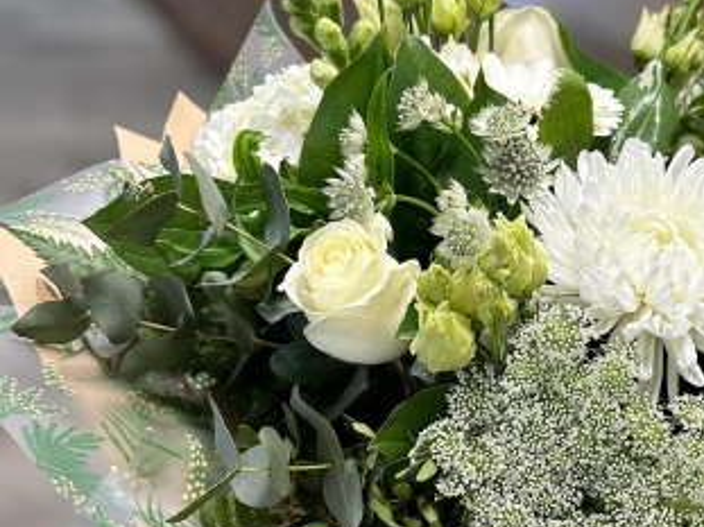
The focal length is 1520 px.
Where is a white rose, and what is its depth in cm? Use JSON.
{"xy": [352, 290], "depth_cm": 58.6}
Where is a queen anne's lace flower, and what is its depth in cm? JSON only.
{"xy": [587, 494], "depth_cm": 62.1}
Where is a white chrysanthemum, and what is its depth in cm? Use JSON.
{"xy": [671, 258], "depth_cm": 59.2}
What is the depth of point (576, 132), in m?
0.662
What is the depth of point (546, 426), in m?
0.604
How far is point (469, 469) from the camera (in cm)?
59.7
